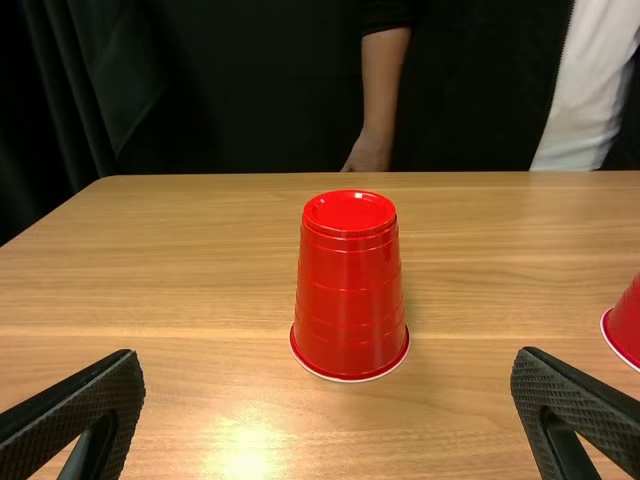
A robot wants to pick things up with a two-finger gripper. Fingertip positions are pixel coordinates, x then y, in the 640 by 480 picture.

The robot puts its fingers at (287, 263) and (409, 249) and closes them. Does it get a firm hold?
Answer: Yes

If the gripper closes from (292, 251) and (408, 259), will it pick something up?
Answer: Yes

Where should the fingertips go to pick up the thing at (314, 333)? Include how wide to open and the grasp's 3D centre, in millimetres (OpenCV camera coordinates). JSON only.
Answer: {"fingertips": [[284, 255], [415, 256]], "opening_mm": 89, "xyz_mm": [17, 12, 265]}

